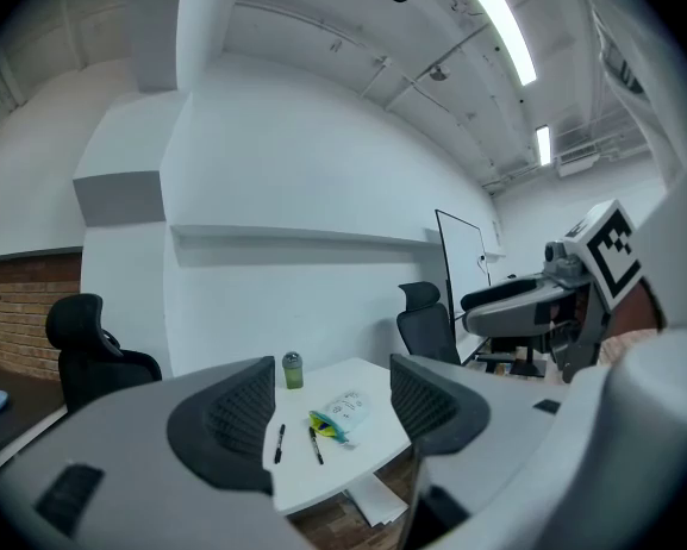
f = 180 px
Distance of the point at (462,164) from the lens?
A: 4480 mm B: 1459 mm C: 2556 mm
C
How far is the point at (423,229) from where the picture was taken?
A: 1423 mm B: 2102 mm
A
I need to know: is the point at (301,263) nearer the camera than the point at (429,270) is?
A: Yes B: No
A
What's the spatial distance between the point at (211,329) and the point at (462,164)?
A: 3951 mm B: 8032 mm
A
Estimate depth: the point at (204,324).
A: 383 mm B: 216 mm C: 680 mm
C
